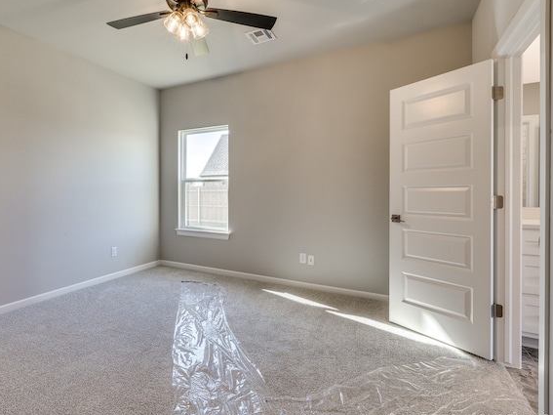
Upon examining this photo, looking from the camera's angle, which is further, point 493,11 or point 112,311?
point 112,311

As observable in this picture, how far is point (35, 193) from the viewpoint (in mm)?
2992

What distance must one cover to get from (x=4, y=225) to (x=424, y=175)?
3.83 metres

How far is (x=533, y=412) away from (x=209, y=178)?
12.4ft

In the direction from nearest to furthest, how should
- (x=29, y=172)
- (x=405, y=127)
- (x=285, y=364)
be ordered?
(x=285, y=364) < (x=405, y=127) < (x=29, y=172)

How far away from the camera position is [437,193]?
222 cm

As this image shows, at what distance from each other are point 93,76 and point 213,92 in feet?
4.73

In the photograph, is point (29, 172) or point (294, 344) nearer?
point (294, 344)

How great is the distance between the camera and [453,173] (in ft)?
6.98

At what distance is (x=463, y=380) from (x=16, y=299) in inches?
152

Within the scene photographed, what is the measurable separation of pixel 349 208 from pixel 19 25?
3.69 meters

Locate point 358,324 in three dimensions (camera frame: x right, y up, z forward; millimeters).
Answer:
(712, -1014, 2551)

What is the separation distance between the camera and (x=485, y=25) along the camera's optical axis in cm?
219

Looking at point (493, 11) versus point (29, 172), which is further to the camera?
point (29, 172)

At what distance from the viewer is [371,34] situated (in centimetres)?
281

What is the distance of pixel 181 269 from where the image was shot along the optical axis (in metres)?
4.26

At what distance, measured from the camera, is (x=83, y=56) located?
10.8 ft

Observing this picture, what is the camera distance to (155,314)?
273cm

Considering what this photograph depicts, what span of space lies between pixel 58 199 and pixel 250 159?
7.27ft

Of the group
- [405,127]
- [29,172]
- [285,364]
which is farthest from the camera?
[29,172]

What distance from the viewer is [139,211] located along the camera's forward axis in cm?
417

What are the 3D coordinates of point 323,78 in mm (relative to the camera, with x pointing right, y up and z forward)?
(530, 1464, 3240)

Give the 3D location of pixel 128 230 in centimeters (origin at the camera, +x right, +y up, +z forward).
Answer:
(-206, -32, 401)
